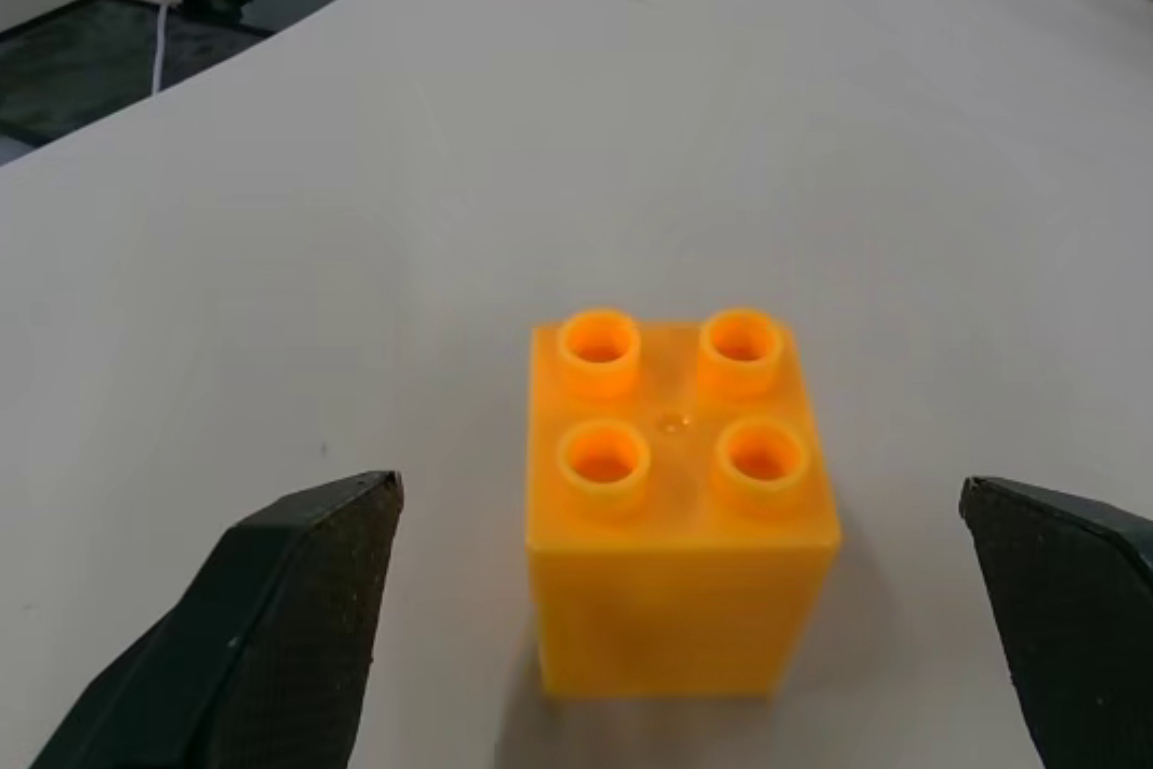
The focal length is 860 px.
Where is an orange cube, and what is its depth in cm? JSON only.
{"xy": [676, 506], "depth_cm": 9.3}
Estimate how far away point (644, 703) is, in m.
0.117
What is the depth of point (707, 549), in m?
0.090
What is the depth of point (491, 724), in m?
0.113
